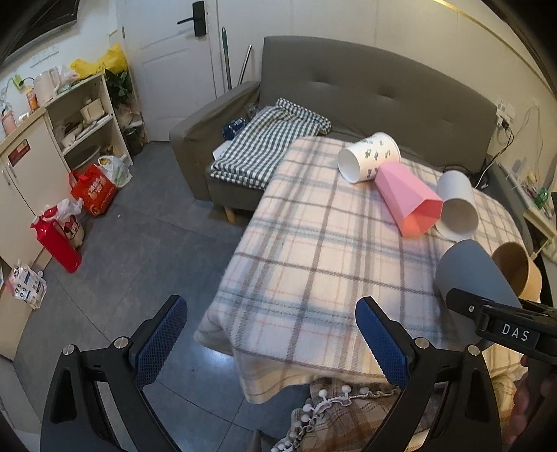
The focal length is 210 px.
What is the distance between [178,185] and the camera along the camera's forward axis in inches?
43.24

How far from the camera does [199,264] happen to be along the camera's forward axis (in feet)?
2.60

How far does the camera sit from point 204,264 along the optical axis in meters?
0.79

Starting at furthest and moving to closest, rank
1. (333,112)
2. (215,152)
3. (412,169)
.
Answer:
(333,112), (215,152), (412,169)

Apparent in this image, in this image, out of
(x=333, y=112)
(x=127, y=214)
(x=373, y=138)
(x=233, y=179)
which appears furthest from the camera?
(x=127, y=214)

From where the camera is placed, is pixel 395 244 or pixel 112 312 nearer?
pixel 395 244

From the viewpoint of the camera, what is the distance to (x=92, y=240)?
868 millimetres

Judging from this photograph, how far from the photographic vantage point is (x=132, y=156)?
1.40 meters

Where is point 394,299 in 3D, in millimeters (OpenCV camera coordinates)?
(122, 61, 179)

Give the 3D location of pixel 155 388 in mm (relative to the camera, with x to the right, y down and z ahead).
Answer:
(-374, 490, 494)

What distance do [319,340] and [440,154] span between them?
100.9 cm

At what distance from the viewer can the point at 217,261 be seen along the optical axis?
79.9cm

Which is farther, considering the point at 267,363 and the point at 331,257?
the point at 331,257

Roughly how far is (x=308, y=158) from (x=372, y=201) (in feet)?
0.42

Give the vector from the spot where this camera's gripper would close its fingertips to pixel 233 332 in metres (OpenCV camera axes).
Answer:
(-0.031, 0.044, 0.036)

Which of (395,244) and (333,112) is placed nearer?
(395,244)

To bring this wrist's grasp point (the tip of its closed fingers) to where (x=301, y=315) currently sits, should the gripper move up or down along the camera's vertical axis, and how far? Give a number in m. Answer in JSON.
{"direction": "down", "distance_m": 0.032}

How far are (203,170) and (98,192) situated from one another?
2.579 ft

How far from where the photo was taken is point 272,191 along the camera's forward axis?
275 millimetres

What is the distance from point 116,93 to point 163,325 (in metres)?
1.73

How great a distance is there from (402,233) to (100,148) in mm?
1865

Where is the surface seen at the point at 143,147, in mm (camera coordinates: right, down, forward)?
(-1093, -786, 1488)

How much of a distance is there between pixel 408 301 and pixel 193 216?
93.2 cm

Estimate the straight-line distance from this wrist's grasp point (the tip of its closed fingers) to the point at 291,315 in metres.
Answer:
0.06

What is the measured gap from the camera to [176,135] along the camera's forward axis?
59.3 centimetres

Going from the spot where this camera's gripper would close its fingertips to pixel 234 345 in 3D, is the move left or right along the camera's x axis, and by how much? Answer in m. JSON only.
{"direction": "left", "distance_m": 0.030}

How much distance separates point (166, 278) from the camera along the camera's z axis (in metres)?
0.75
